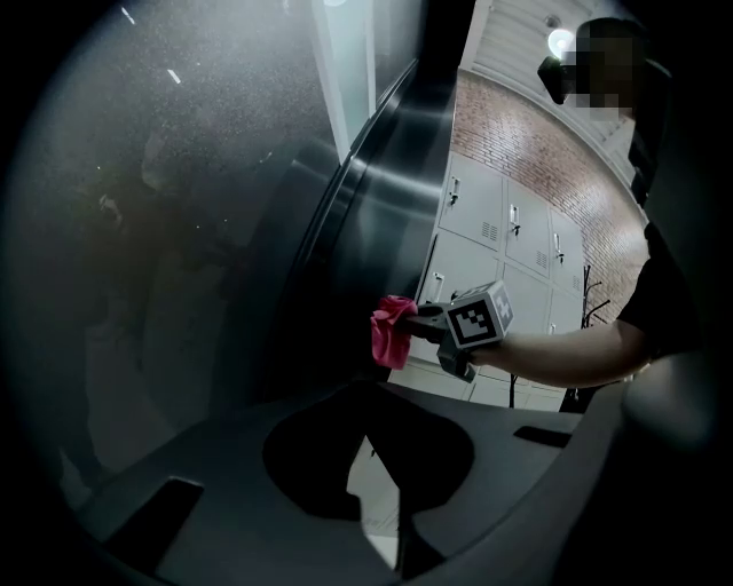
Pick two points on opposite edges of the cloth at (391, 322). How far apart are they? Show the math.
Actual size: about 13.4 cm
Opposite edges: (383, 366), (397, 296)
Apparent size = sqrt((397 - 383)^2 + (366 - 296)^2) = 71 px
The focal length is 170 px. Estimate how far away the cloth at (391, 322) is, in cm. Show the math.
Depth = focal length * actual size / apparent size = 170 * 13.4 / 71 = 32.1 cm
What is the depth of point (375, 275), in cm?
36.5
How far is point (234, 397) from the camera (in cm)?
18.8
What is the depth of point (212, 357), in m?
0.148
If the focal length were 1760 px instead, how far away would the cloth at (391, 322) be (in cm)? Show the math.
Depth = focal length * actual size / apparent size = 1760 * 13.4 / 71 = 332.2 cm
